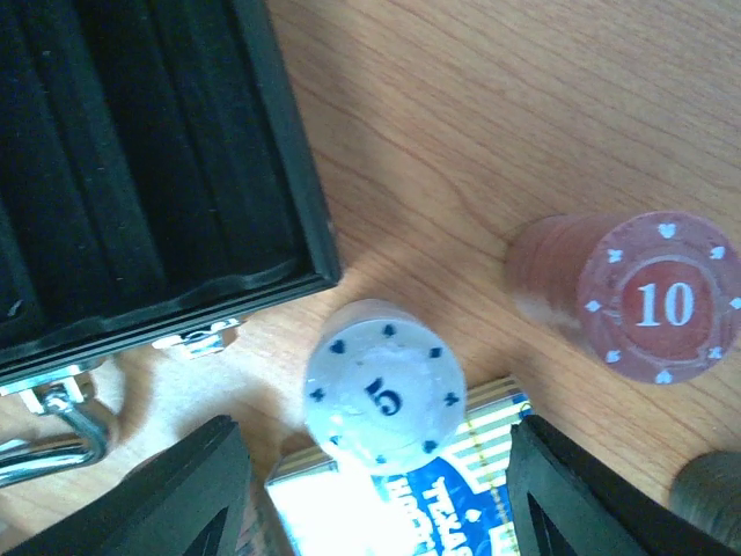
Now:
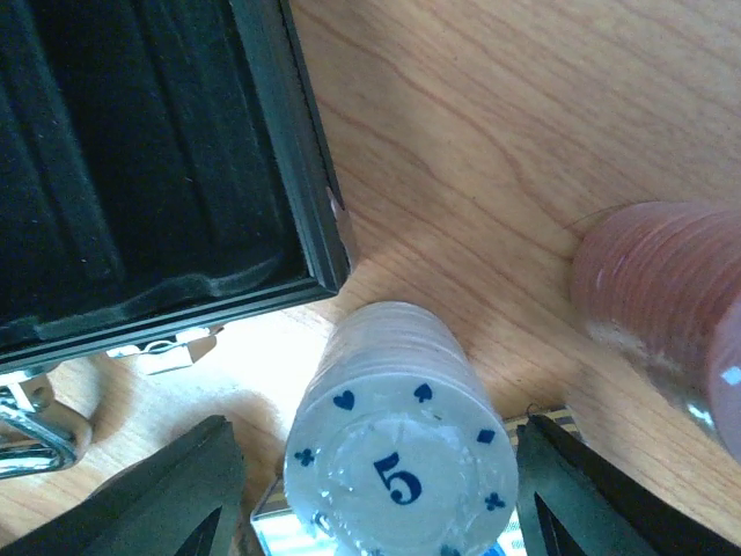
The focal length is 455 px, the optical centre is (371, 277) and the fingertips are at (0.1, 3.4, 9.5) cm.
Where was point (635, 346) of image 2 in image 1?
[546, 310]
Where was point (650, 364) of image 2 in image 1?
[557, 321]
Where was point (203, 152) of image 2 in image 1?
[223, 188]
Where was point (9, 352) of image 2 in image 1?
[77, 346]
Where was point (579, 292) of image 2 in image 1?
[511, 283]
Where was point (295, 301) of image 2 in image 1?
[307, 292]
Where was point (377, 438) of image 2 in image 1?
[364, 369]
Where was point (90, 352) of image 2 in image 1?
[142, 343]
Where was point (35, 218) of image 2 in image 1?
[82, 244]
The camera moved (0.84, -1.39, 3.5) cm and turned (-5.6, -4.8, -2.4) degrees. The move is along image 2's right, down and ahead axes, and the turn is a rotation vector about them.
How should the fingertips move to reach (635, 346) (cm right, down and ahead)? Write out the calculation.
Match in image 1: (546, 310)
Lens distortion: small
Corrected for the turn = (546, 310) rotated by (5.6, 4.8, 2.4) degrees = (590, 274)
Parallax in y = 274 − 346 = -72 px
Pixels from centre = 274 − 277 = -3 px
Depth = (focal length × move down − pixels from centre × move ahead) ÷ parallax = (455 × (-1.39) − (-3) × 3.5) ÷ (-72) = (-632.45 − (-10.5)) ÷ (-72) = -621.95 ÷ (-72) = 8.6 cm
Right of the camera = (x − centre x) × depth ÷ focal length = (635 − 371) × 8.6 ÷ 455 = 5.0 cm
Down from the camera = (y − centre y) × depth ÷ focal length = (346 − 277) × 8.6 ÷ 455 = 1.3 cm
Offset = (right, down, depth) − fingertips = (5.0, 1.3, 8.6) − (0.1, 3.4, 9.5) = (4.9, -2.1, -0.9) cm
Between the fingers? no
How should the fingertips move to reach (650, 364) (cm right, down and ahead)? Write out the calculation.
Match in image 1: (557, 321)
Lens distortion: small
Corrected for the turn = (557, 321) rotated by (5.6, 4.8, 2.4) degrees = (601, 286)
Parallax in y = 286 − 364 = -78 px
Pixels from centre = 286 − 277 = 9 px
Depth = (focal length × move down − pixels from centre × move ahead) ÷ parallax = (455 × (-1.39) − 9 × 3.5) ÷ (-78) = (-632.45 − 31.5) ÷ (-78) = -663.95 ÷ (-78) = 8.5 cm
Right of the camera = (x − centre x) × depth ÷ focal length = (650 − 371) × 8.5 ÷ 455 = 5.2 cm
Down from the camera = (y − centre y) × depth ÷ focal length = (364 − 277) × 8.5 ÷ 455 = 1.6 cm
Offset = (right, down, depth) − fingertips = (5.2, 1.6, 8.5) − (0.1, 3.4, 9.5) = (5.1, -1.8, -1.0) cm
Between the fingers? no
